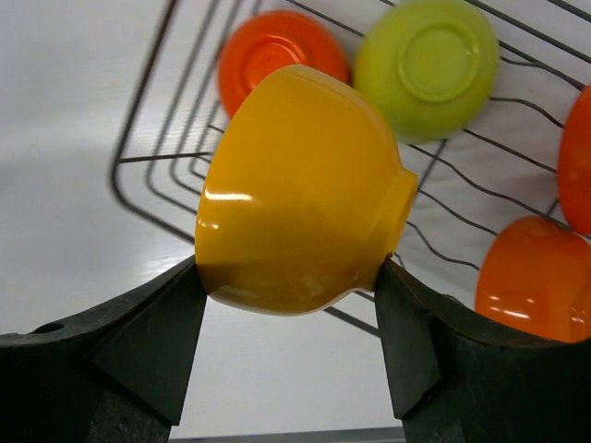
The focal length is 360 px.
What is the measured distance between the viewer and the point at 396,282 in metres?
0.11

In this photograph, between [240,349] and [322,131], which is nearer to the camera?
[322,131]

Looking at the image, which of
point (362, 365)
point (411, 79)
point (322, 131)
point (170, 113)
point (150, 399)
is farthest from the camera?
point (362, 365)

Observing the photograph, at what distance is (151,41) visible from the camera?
1.084 feet

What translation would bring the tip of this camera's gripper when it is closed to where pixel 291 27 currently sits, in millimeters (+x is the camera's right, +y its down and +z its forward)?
(-3, -153, 102)

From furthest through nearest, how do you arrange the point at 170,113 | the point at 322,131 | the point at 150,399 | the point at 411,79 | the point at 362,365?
the point at 362,365 → the point at 170,113 → the point at 411,79 → the point at 322,131 → the point at 150,399

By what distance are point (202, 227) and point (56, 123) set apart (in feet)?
1.10

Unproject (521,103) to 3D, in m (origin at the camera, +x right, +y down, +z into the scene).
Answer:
(0.189, -0.100, 0.310)

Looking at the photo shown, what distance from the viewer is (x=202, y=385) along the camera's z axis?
405 millimetres

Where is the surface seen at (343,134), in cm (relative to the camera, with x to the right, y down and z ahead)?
(1.4, -2.9, 12.1)

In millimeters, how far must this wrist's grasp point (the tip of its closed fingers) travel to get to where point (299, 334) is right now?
252

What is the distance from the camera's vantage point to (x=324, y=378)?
0.39m

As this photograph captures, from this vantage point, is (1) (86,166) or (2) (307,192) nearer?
(2) (307,192)

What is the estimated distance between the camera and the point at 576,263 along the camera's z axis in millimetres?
243

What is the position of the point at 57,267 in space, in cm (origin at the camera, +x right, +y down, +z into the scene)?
(-26.6, 5.1, 38.9)

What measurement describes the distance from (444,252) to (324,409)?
0.709 feet

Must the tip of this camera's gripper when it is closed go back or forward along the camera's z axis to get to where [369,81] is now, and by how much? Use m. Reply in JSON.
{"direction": "forward", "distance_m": 0.111}

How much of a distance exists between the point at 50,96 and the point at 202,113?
154 mm

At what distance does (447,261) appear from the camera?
1.137 feet

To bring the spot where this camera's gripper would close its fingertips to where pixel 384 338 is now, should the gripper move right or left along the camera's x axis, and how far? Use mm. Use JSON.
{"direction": "right", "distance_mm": 35}

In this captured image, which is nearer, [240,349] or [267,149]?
[267,149]

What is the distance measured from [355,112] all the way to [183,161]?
261 mm

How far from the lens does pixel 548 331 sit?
0.24 metres

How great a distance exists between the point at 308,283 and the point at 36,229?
0.39 m

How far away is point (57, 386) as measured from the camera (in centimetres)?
5.9

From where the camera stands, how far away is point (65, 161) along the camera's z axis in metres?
0.36

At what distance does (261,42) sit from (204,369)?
0.34 m
